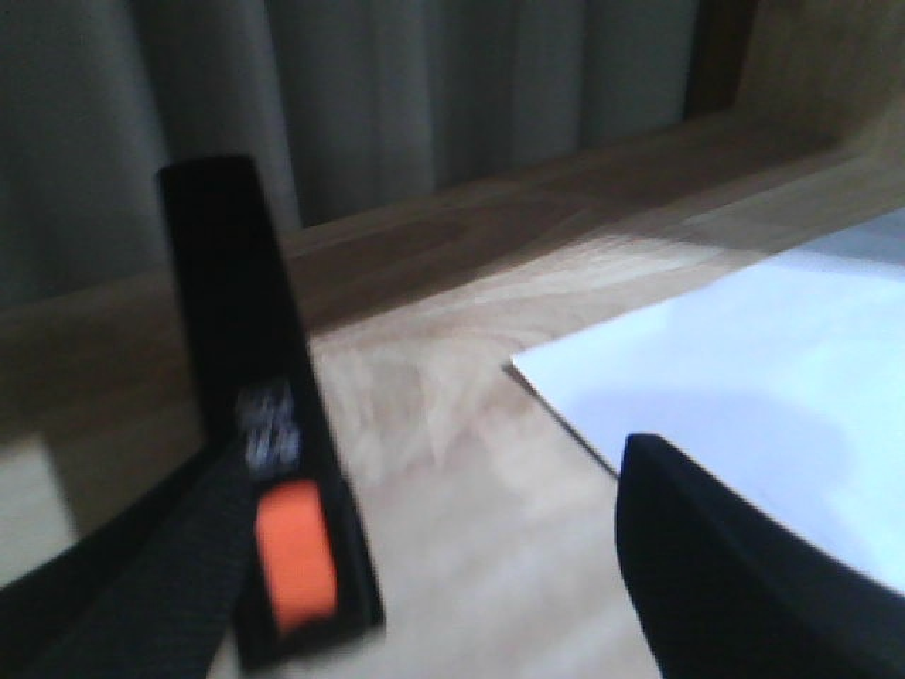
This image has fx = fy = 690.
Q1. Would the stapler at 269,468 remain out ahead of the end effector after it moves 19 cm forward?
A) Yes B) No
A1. B

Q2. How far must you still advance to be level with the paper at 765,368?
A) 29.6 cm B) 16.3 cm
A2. B

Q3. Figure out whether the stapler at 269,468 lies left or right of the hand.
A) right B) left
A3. B

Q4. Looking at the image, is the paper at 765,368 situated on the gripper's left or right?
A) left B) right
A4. B

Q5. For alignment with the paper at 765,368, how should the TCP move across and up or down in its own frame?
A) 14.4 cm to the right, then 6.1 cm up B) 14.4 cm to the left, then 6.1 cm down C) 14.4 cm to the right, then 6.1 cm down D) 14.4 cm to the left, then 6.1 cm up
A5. C

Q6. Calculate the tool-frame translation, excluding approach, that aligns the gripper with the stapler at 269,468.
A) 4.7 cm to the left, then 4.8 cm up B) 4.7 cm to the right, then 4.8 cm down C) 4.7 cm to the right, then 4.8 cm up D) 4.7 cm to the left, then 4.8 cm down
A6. D

